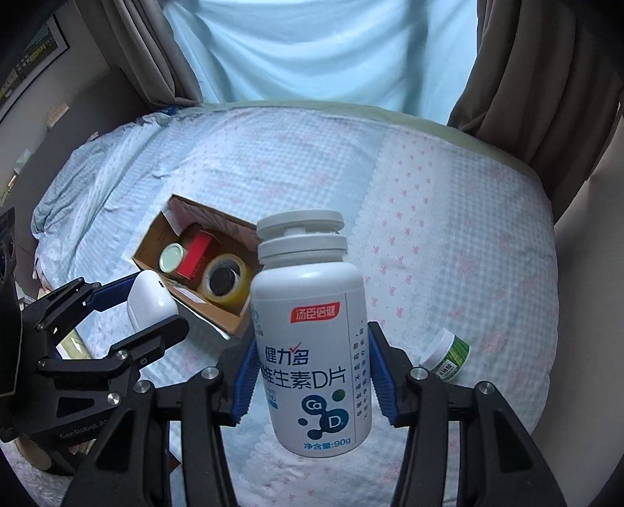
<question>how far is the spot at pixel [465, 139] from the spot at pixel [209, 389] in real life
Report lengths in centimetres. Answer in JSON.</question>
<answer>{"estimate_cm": 75.2}</answer>
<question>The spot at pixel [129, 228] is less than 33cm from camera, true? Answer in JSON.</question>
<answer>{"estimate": false}</answer>
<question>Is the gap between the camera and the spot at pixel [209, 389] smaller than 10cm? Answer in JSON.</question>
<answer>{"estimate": true}</answer>
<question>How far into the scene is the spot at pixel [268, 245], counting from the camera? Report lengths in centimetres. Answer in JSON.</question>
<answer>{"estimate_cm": 8.4}</answer>
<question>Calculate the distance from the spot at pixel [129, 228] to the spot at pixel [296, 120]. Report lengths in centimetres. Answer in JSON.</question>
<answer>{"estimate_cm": 61.1}</answer>
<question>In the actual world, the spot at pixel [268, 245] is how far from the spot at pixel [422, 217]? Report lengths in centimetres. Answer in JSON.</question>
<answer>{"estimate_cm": 43.1}</answer>
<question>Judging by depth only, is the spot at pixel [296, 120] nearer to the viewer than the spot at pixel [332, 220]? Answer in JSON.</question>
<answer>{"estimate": false}</answer>
